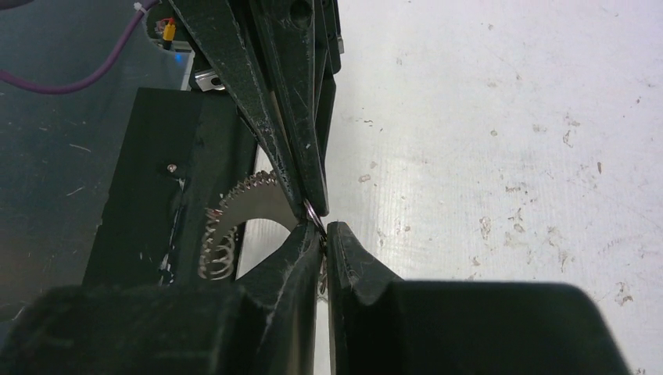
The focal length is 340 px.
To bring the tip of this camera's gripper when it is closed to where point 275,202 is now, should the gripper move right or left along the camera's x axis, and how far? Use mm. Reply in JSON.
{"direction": "left", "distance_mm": 24}

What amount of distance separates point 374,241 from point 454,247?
0.07 metres

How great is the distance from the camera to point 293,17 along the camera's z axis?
12.0 cm

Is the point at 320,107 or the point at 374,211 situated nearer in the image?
the point at 320,107

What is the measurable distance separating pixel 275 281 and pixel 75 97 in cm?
39.7

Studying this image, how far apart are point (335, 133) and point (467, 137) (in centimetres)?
13.6

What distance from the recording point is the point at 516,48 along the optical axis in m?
0.38

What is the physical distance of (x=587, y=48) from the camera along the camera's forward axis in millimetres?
382

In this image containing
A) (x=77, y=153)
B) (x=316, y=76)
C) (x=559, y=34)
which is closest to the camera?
(x=316, y=76)

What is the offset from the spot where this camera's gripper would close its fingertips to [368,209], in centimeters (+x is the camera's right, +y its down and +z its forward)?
(4.1, 0.4, 17.6)

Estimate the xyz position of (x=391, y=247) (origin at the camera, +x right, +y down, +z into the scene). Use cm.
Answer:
(5.8, 5.6, 31.5)

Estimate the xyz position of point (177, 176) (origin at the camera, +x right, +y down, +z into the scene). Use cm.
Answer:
(-14.8, -1.0, 33.2)

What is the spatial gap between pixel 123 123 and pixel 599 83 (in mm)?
514

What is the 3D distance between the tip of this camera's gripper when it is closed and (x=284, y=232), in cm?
17.6

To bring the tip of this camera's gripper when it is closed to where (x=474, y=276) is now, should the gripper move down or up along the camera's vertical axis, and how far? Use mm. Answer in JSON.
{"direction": "down", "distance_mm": 63}

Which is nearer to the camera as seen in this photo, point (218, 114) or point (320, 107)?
point (320, 107)

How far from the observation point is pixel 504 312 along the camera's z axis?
3.3cm

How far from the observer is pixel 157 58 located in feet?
1.22

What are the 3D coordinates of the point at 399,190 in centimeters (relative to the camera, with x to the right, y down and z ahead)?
(6.8, 0.3, 33.2)

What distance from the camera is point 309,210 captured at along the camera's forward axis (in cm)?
14.4

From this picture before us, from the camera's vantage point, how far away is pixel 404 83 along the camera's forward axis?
1.203 feet

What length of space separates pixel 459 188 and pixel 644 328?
0.20 m

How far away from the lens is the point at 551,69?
374mm

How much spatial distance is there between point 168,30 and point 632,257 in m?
0.52

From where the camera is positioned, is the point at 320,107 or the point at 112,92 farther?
the point at 112,92

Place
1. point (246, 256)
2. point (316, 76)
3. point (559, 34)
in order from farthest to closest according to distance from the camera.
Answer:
point (559, 34) > point (246, 256) > point (316, 76)

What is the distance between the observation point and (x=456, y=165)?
1.114ft
